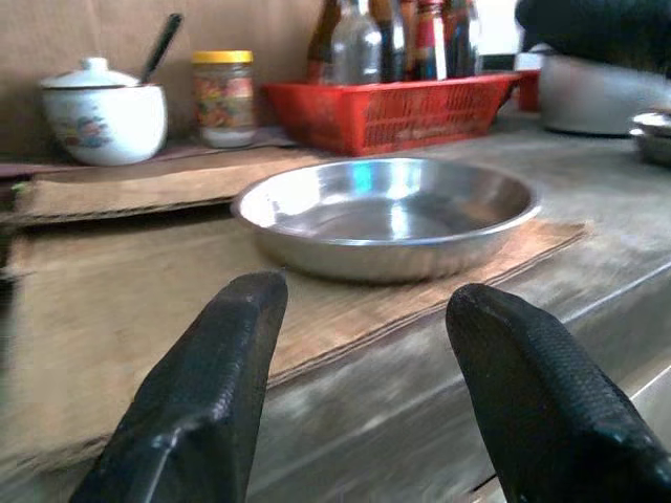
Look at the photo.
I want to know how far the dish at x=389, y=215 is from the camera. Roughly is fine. Approx. 28cm.
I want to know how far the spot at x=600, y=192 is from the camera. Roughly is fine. Approx. 35cm.
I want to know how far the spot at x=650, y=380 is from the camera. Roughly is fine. Approx. 28cm.
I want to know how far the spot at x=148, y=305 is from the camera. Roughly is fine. Approx. 19cm.
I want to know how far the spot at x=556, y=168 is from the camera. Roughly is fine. Approx. 43cm.
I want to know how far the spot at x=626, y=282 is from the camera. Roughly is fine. Approx. 21cm.
